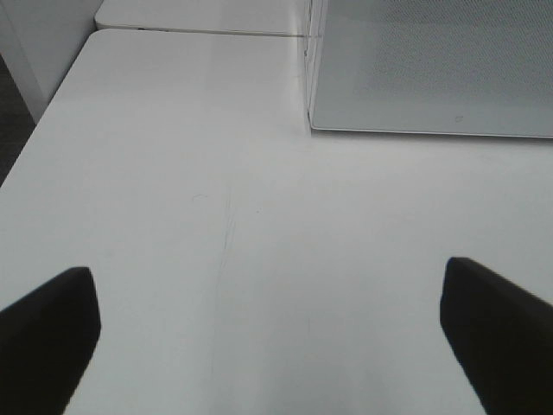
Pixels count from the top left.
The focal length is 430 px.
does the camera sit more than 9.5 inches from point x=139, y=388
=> yep
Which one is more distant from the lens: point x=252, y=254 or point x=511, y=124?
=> point x=511, y=124
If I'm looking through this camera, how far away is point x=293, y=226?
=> about 17.3 inches
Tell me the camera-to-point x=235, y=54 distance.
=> about 25.9 inches
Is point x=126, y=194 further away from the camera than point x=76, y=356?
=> yep
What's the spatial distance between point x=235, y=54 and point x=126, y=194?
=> about 12.0 inches
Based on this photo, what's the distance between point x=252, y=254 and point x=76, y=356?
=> about 12.2 inches
